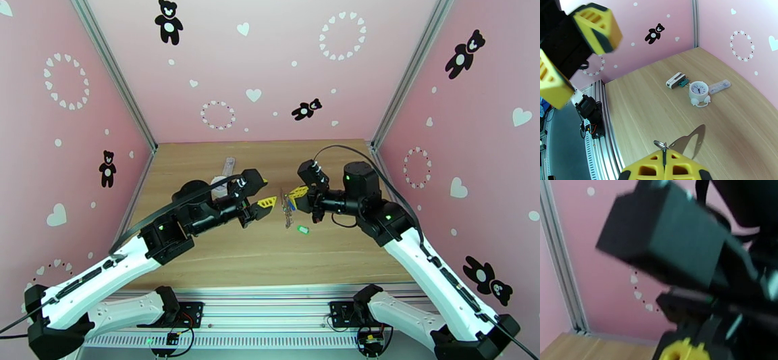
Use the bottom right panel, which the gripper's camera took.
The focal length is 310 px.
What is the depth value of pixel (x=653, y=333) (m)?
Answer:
0.867
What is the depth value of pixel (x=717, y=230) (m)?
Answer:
0.138
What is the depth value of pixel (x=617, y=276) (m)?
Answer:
0.842
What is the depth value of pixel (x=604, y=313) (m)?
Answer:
0.915
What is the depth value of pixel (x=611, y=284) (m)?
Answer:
0.859
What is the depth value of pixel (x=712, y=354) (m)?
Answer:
0.157
